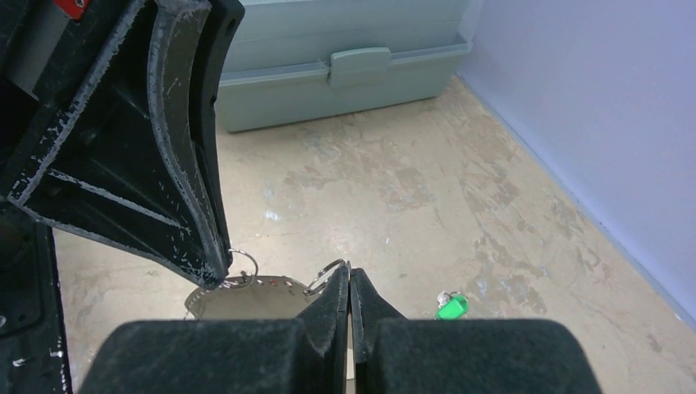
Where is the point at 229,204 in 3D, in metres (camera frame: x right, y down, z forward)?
(-0.171, 0.004, 0.485)

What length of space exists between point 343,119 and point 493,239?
1.010 feet

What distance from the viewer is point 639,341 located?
464 millimetres

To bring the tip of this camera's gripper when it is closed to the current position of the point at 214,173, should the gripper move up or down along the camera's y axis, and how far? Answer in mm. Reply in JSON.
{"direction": "up", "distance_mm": 38}

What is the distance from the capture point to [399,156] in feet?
1.901

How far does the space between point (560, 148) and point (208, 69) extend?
0.638m

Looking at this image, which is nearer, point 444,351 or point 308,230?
point 444,351

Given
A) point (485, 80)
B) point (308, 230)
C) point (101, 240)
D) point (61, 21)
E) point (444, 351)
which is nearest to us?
point (444, 351)

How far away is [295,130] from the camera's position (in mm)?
577

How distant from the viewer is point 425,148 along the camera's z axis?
59.8 cm

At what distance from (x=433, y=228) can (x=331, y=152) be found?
19.7cm

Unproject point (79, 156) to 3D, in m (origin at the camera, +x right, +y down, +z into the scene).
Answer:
(-0.099, -0.016, 0.127)

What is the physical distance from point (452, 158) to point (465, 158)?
2.4 centimetres

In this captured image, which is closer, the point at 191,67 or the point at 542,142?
the point at 191,67

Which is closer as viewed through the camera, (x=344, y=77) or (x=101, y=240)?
(x=101, y=240)

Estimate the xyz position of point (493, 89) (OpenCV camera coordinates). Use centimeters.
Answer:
(27.4, -22.1, 69.8)

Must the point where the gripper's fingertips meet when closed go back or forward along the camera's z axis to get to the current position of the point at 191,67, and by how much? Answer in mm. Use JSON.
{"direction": "back", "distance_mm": 29}

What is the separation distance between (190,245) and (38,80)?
77mm

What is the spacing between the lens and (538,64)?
0.603 meters

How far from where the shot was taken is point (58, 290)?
393mm

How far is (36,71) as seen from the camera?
0.097 metres

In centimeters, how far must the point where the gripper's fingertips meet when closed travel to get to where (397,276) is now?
32.9

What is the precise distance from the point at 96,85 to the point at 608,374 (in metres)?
0.567

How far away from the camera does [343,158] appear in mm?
559

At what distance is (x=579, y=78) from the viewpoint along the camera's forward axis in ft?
1.813

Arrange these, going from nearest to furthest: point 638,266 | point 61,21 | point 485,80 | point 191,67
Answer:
point 61,21, point 191,67, point 638,266, point 485,80

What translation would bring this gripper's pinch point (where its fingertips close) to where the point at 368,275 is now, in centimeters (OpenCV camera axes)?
(2.0, 6.8, 31.0)
